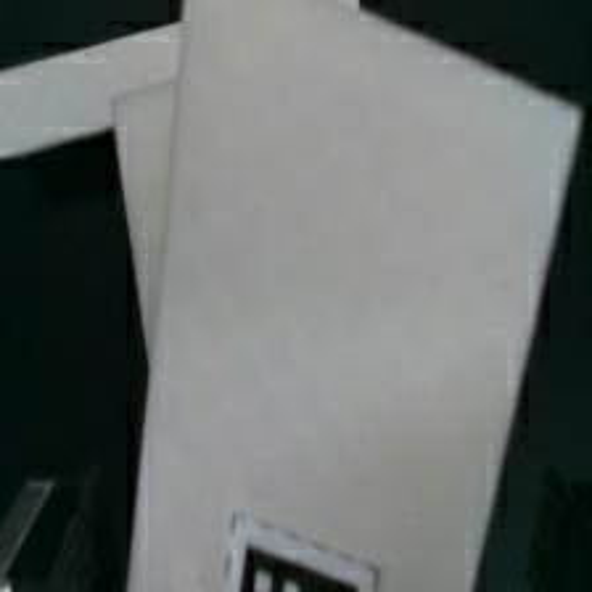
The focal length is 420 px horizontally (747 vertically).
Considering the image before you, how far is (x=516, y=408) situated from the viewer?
24.9cm

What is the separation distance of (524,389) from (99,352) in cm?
24.2

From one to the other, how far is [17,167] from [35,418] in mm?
76

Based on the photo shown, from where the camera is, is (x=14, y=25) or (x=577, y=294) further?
(x=577, y=294)

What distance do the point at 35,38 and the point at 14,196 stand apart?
0.046 metres

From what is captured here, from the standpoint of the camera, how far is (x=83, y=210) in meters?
0.215

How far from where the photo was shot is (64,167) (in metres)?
0.211

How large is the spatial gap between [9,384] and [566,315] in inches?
12.29

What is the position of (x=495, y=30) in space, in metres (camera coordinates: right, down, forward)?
(0.103, -0.078, 0.221)

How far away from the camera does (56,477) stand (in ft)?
0.758

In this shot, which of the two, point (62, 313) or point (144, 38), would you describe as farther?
point (62, 313)

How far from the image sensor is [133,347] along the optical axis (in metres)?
0.226

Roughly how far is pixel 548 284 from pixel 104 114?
239 millimetres

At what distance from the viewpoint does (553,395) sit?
25.1 cm

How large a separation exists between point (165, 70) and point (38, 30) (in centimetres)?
7.2

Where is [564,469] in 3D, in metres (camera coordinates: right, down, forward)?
(0.163, 0.062, 0.258)

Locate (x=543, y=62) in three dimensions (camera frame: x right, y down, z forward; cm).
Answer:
(13.1, -7.0, 22.6)

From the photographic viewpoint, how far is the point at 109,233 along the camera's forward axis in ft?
0.713

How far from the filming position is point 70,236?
21.6 centimetres

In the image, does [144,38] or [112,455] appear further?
[112,455]

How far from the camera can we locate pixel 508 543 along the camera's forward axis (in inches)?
10.26
